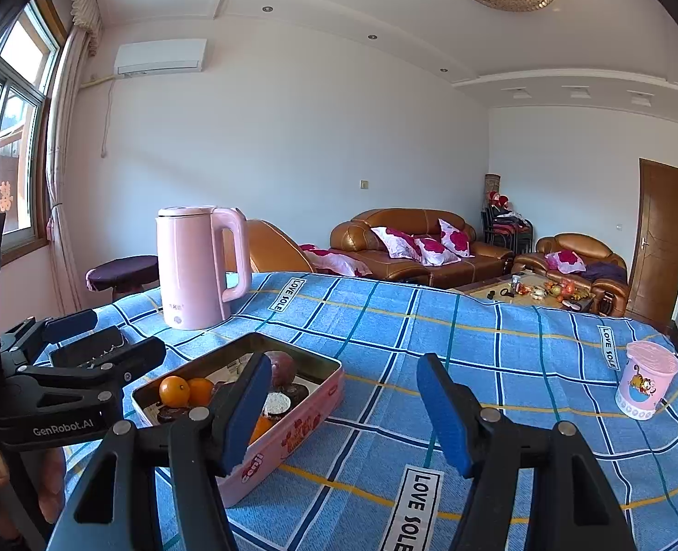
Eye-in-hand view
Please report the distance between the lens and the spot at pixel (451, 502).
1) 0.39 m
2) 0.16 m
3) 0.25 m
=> 2
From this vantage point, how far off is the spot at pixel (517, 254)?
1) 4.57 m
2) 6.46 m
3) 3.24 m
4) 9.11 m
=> 3
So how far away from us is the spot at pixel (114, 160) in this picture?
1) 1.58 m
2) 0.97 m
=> 1
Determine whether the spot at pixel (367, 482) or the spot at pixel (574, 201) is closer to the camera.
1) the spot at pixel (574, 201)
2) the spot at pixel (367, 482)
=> 2
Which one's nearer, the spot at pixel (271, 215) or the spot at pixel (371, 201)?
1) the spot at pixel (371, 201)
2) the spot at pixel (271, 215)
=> 2
